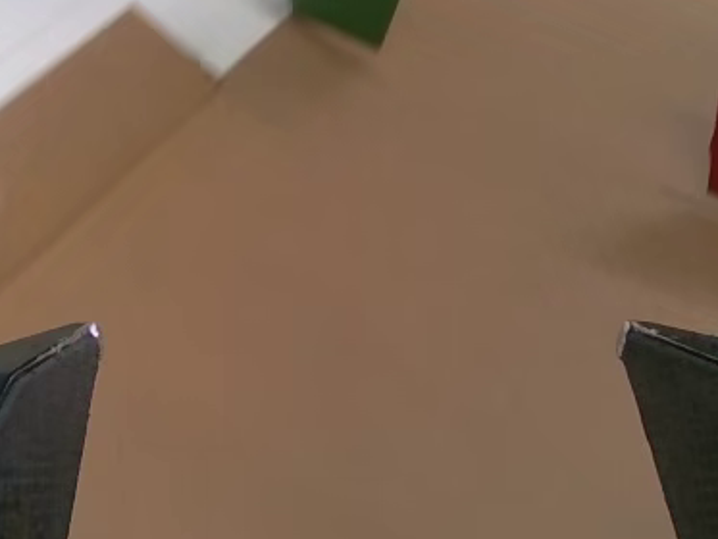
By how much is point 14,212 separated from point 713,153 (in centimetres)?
22.4

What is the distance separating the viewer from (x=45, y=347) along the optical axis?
0.266ft

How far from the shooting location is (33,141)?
24.2 centimetres

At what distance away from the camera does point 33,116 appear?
0.241m

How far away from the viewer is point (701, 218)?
25.7 cm

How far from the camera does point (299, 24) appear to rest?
1.009 feet

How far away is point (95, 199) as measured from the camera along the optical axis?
255 mm

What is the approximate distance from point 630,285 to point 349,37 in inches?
5.65

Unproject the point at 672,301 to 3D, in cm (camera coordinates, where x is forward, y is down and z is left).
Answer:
(23.7, 1.0, -9.4)

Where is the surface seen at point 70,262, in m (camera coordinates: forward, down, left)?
(0.239, -0.002, 0.094)

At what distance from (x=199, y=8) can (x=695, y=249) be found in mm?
212

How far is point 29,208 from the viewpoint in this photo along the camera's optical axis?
0.798ft

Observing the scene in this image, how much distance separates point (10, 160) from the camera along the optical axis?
23.7 cm

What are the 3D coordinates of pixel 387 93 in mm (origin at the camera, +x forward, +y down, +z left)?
(286, -66, -10)

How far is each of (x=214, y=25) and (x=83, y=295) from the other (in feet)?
0.442

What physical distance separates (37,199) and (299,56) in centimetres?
11.5

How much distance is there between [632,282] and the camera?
24.0 cm
